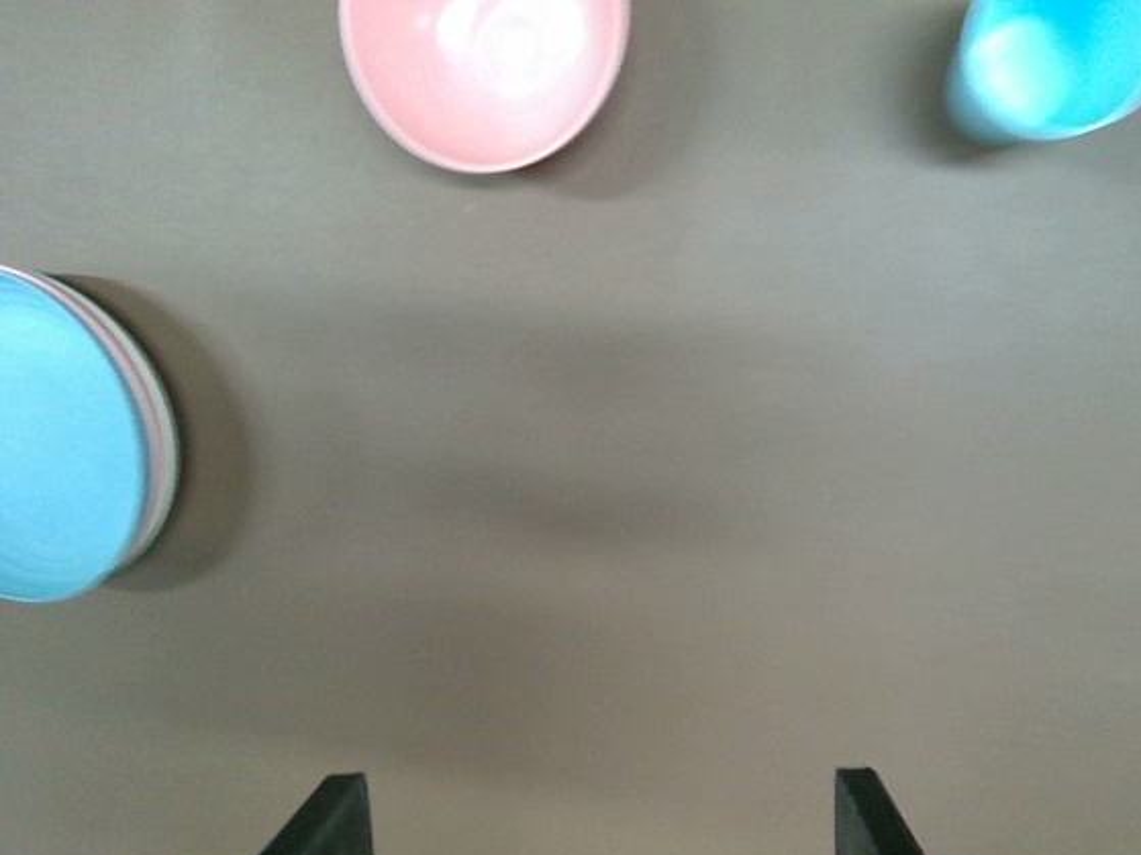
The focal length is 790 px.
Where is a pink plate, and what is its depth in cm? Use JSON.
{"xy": [482, 86], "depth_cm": 40.4}
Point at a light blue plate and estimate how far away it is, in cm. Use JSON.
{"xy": [78, 490], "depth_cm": 48.4}
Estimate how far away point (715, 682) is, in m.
0.48
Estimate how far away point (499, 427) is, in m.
0.46
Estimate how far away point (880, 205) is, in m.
0.40
